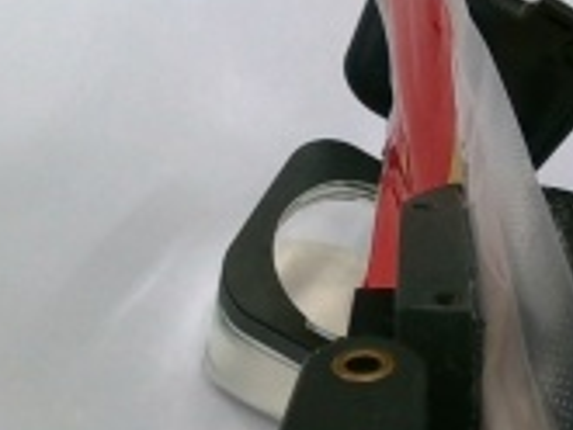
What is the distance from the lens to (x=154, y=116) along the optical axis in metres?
0.35

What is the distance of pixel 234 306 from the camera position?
0.23 m

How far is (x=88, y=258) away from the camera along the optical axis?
0.31 m

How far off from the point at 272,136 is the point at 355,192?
0.348 ft

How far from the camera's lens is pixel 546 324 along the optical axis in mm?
82

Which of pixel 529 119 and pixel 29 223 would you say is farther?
pixel 29 223

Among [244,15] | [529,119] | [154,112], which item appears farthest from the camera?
[244,15]

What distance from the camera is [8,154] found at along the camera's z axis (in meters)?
0.33

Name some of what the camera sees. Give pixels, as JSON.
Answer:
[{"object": "packet", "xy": [414, 50]}]

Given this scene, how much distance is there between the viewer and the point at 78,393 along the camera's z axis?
11.35 inches

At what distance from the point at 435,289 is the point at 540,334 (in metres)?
0.01

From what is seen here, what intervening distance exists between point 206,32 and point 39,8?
0.240ft

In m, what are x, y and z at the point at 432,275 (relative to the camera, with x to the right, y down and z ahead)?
(0.017, 0.007, 0.086)

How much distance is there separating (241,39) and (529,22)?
0.661 feet

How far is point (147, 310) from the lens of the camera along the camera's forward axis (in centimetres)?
30.8

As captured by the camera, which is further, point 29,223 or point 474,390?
point 29,223

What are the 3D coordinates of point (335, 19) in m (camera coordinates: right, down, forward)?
(0.027, -0.102, 0.399)

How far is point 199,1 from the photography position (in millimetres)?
388
